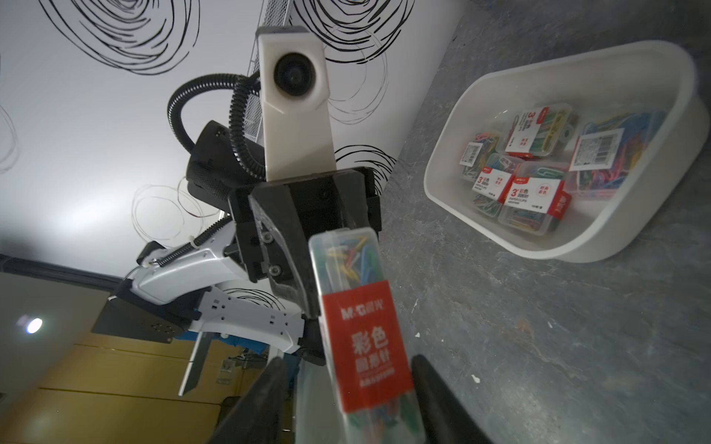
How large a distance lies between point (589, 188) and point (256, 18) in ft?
2.19

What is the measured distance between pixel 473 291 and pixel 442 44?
1.930 ft

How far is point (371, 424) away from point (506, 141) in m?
0.35

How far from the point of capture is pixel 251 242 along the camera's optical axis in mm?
173

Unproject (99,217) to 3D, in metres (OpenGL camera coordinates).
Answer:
(-0.678, 0.009, -0.676)

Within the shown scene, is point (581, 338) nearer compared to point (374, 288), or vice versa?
point (374, 288)

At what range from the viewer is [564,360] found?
21.7 cm

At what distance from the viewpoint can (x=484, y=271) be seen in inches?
12.56

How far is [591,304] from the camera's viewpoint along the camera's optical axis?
0.21 m

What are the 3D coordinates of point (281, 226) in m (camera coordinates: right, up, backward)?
(-0.032, -0.003, -0.119)

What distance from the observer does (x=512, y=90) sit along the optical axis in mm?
298

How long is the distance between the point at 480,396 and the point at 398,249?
28.5cm

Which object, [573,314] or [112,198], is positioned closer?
[573,314]

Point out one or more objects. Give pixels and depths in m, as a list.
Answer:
- white storage box (577, 246): 0.176 m

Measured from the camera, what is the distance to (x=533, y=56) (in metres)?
0.34

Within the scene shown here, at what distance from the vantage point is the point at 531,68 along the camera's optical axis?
0.25 metres

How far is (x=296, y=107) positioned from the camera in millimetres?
144

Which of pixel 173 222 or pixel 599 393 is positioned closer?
pixel 599 393
